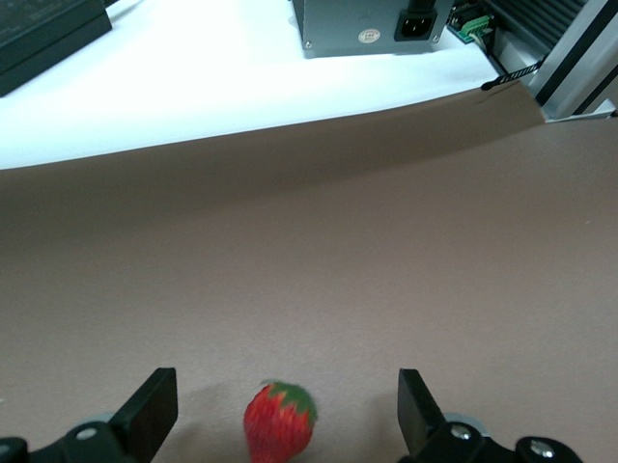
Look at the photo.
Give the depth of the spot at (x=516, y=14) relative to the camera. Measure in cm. 33.5
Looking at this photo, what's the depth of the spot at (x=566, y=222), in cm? 23.8
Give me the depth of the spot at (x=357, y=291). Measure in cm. 20.7
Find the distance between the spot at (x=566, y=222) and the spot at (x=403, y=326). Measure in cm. 13.4
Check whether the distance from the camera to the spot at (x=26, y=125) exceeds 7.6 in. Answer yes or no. Yes
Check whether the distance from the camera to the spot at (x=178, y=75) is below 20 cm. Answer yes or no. No
